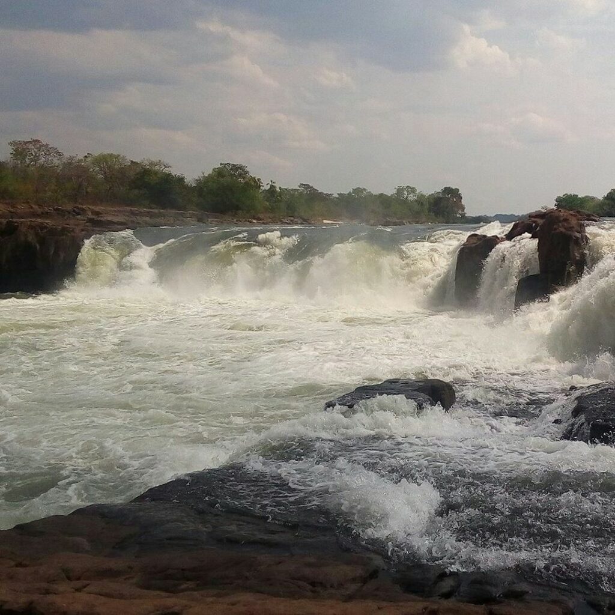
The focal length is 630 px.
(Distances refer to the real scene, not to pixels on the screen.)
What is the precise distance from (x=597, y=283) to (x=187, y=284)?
13762 mm

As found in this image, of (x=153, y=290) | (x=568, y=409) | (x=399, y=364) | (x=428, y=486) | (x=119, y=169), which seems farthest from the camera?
(x=119, y=169)

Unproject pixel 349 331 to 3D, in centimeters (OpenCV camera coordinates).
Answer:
(89, 52, 1337)

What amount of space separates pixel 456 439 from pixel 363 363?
4.22 metres

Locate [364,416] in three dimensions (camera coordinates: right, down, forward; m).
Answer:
(0.62, 1.19, 6.87)

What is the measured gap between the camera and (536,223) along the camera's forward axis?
54.3ft

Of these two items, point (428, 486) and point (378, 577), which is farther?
point (428, 486)

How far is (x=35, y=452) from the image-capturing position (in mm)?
6500

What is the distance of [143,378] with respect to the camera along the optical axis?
9711 millimetres

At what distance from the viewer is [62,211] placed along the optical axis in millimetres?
31281

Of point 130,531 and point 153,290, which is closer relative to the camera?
point 130,531

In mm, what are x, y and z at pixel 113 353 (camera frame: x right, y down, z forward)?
(-3547, 841, 11516)

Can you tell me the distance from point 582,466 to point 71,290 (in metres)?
19.6

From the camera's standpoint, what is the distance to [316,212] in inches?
2699

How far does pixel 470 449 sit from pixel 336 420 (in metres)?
1.48

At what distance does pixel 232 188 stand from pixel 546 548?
5178 centimetres

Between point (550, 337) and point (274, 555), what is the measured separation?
28.0 feet

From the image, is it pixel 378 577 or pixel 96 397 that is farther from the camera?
pixel 96 397

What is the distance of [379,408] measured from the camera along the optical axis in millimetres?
7141

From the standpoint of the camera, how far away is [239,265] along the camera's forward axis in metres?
21.2

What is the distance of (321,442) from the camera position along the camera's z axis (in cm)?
625

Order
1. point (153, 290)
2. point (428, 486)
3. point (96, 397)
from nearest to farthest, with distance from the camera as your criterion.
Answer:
1. point (428, 486)
2. point (96, 397)
3. point (153, 290)

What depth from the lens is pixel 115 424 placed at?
7438 mm
